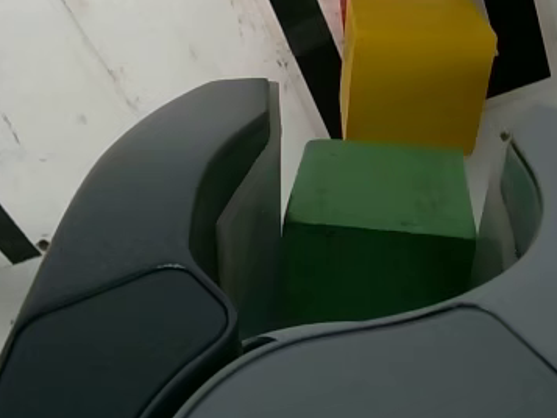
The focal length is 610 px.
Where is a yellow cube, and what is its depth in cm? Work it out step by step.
Position in the image: (417, 70)
Edge pixels: (343, 66), (486, 76)
Apparent span = sqrt((486 - 343)^2 + (76 - 66)^2) = 143 px
True span ≈ 4.2 cm
Distance = focal length * true span / apparent span = 610 * 4.2 / 143 = 17.9 cm
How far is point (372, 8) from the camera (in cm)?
19.8
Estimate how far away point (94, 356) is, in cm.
6.6
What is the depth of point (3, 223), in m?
0.323
